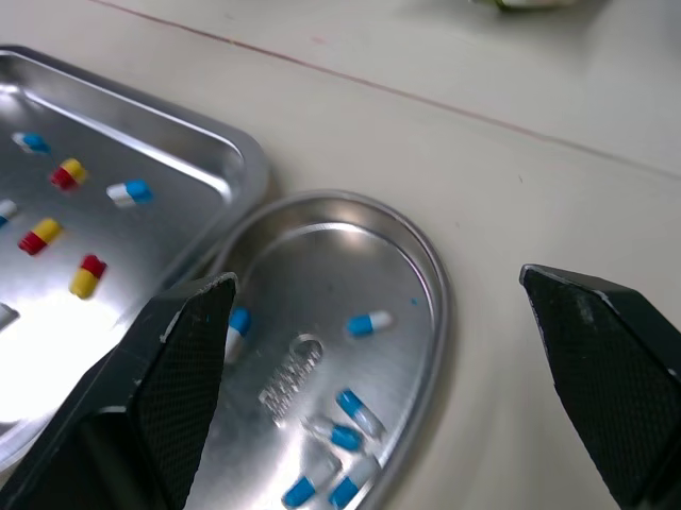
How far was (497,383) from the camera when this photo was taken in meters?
0.16

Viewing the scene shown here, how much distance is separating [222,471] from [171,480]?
107 millimetres

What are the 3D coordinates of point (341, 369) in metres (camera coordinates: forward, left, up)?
(0.175, 0.000, -0.048)

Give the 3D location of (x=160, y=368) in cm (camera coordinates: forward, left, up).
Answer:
(6.2, 2.7, -1.7)

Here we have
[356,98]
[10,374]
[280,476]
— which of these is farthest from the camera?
[356,98]

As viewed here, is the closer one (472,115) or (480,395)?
(480,395)

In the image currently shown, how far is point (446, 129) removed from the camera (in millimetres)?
249

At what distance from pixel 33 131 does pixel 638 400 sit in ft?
1.22

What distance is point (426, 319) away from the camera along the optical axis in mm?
173

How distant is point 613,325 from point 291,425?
129mm

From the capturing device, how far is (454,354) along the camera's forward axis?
168 millimetres

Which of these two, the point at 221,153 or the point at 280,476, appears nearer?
the point at 280,476

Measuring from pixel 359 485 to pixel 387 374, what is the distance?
42 millimetres

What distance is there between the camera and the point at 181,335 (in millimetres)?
69

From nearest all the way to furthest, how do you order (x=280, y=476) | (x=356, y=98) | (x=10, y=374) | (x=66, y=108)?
1. (x=280, y=476)
2. (x=10, y=374)
3. (x=356, y=98)
4. (x=66, y=108)

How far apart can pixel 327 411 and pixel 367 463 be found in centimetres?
2.6

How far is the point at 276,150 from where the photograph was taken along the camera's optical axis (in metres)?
0.25

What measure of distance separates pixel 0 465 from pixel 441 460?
160mm

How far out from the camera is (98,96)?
0.28 m

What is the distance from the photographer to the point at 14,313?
0.680 feet

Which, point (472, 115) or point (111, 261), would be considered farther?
point (472, 115)

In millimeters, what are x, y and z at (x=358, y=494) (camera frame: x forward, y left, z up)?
(142, -6, -83)

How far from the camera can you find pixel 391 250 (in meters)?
0.19
